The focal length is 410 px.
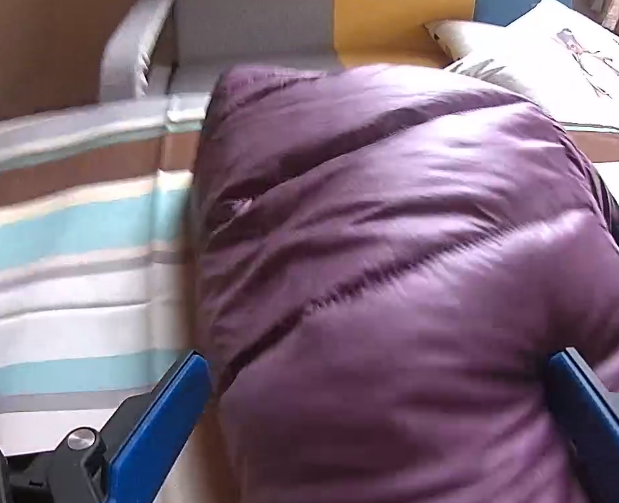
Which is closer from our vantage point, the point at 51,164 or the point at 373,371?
the point at 373,371

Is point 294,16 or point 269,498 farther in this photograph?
point 294,16

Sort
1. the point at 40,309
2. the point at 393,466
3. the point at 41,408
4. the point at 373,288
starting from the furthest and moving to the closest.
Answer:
the point at 40,309, the point at 41,408, the point at 373,288, the point at 393,466

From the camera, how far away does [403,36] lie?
0.902 meters

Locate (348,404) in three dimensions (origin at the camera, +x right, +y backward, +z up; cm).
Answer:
(0.8, -9.3, -3.7)

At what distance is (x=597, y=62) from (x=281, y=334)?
87.3 cm

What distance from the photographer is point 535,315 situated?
99 millimetres

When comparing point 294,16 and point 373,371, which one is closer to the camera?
point 373,371

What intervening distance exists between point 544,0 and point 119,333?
3.556 ft

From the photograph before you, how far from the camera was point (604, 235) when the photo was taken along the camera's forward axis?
115mm

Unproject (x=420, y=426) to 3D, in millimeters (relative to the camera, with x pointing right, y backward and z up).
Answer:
(24, -86, -41)

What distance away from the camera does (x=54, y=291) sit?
183mm

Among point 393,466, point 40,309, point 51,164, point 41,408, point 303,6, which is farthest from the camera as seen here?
point 303,6

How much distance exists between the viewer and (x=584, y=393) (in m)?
0.077

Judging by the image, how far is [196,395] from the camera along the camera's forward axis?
4.23 inches

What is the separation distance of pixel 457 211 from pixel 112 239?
17.8 cm

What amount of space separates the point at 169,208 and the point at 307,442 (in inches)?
6.68

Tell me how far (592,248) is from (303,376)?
0.098 meters

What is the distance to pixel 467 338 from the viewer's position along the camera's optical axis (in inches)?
3.74

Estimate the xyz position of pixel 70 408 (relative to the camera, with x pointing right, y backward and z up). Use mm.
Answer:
(-106, -145, -67)

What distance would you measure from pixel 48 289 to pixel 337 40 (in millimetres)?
902

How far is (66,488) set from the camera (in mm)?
57

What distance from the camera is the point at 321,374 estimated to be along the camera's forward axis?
0.325 ft
